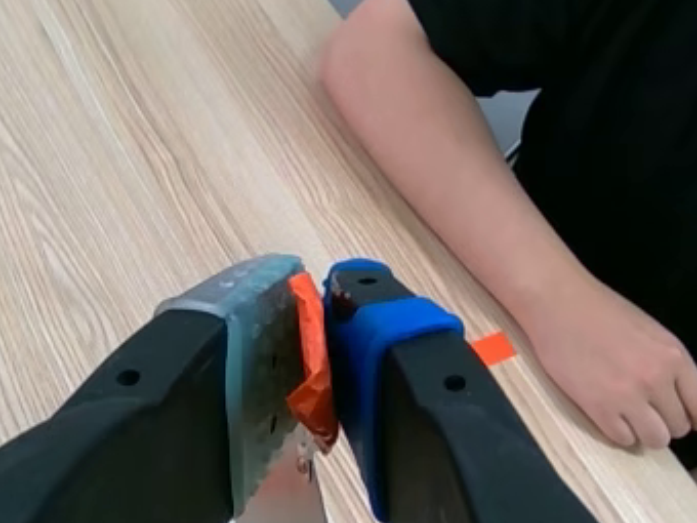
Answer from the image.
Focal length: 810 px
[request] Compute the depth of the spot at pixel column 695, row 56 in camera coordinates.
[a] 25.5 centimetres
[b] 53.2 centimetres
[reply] [b]
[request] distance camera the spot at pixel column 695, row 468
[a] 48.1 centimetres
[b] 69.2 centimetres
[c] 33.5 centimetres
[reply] [b]
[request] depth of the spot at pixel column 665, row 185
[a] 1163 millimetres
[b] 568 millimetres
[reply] [b]
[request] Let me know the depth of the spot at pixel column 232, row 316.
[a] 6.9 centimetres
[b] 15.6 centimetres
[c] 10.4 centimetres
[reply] [c]
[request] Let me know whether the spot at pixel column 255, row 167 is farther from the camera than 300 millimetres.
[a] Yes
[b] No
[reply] [a]
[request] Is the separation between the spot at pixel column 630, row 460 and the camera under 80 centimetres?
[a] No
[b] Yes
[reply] [b]
